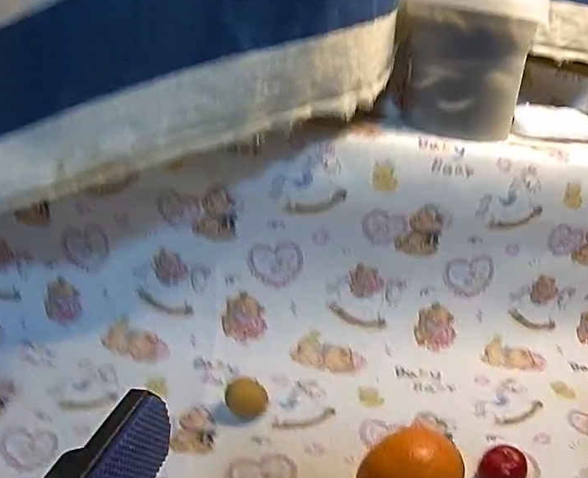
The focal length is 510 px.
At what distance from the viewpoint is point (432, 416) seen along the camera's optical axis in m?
0.28

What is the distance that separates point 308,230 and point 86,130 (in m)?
0.15

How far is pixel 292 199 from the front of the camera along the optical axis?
31.3 centimetres

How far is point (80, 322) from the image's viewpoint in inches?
13.24

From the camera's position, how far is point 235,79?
0.840 feet

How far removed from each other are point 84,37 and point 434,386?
0.29 metres

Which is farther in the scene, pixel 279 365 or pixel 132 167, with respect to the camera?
pixel 279 365

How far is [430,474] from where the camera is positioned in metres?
0.19

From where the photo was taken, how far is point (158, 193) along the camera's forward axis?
12.47 inches

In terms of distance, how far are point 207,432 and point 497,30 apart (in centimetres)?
29.3

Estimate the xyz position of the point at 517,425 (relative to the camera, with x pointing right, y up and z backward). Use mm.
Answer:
(130, -113, -269)

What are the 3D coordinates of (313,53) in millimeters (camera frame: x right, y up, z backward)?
(8, 97, -256)

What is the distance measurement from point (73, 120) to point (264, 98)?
10.6cm

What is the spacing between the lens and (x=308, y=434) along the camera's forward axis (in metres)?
0.27

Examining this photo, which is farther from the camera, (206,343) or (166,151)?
(206,343)

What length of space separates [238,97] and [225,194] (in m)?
0.07

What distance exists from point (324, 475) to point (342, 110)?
197mm

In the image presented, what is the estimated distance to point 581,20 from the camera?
314mm

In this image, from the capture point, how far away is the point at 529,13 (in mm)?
273

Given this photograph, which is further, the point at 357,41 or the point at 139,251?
the point at 139,251

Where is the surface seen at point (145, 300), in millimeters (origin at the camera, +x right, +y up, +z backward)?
(-103, -42, -339)
